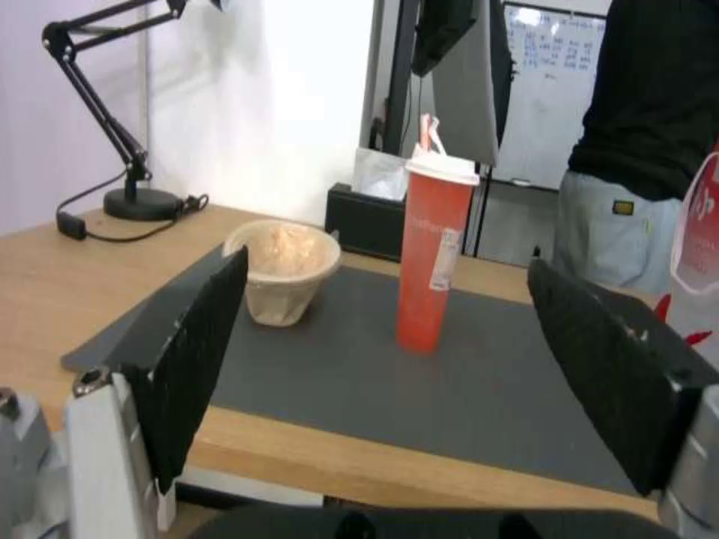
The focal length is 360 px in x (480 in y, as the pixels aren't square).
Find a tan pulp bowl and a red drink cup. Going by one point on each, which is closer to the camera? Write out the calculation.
Tan pulp bowl: at (293, 257), depth ≈ 56.5 cm
Red drink cup: at (443, 180), depth ≈ 40.6 cm
Comparison: 40.6 < 56.5
Answer: red drink cup
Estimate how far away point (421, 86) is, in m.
2.55
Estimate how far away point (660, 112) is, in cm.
99.5
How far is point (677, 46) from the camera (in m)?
0.95
